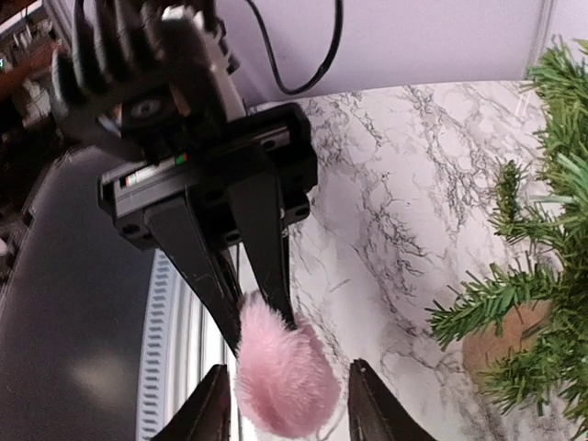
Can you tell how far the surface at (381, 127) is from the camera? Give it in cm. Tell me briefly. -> The z-distance from the camera to the surface at (381, 127) is 52.1 centimeters.
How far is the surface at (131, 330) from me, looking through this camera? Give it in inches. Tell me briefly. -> Seen from the camera, the surface at (131, 330) lies at a depth of 14.5 inches.
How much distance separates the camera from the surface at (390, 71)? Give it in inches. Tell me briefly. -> Relative to the camera, the surface at (390, 71) sits at a depth of 24.1 inches.
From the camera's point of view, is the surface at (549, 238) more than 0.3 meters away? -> No.
